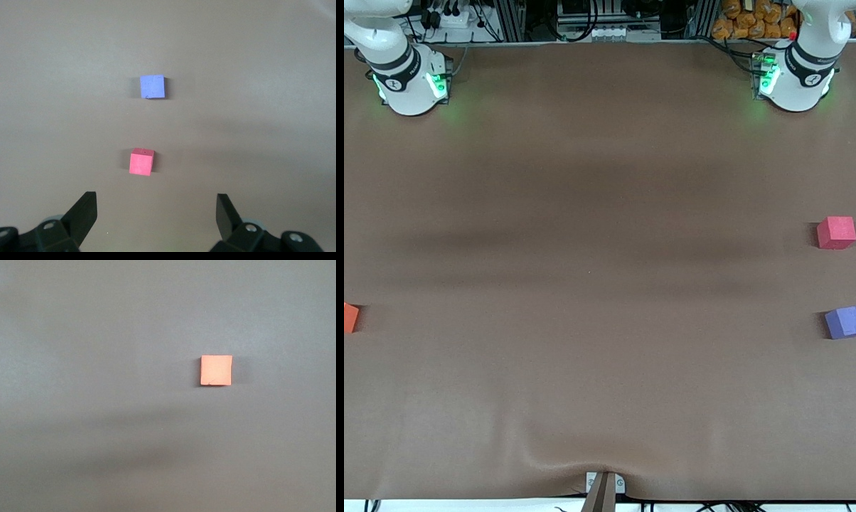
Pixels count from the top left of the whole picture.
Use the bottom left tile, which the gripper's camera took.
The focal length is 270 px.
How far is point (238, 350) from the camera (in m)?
0.593
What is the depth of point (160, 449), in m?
0.640
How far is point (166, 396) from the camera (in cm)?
61.6
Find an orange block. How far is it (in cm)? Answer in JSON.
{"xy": [216, 371], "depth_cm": 57.3}
